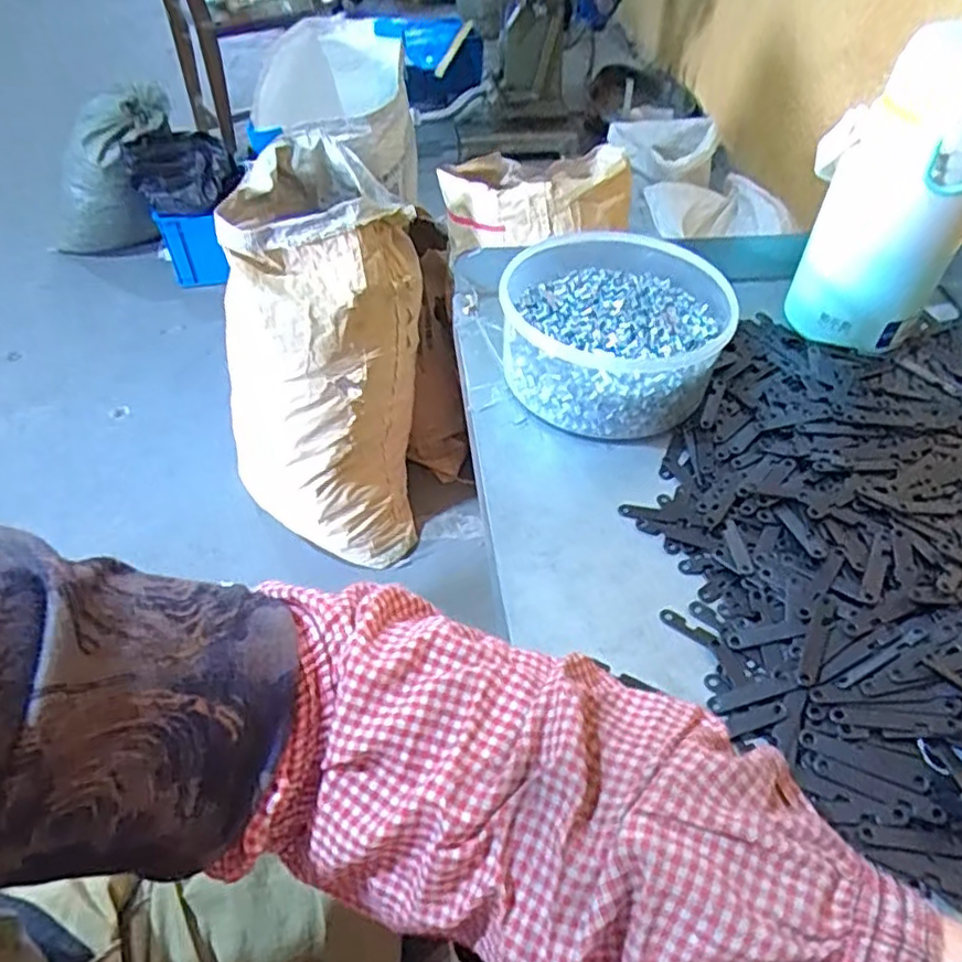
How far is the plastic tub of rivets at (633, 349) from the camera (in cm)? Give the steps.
Edge pixels: (503, 329), (737, 329)
Real size ~ 16.2 cm
Size in the image = 737 - 503 = 234 px
Focal length ~ 730 px
Distance from the camera = focal length * real size / size in the image = 730 * 16.2 / 234 = 50.5 cm
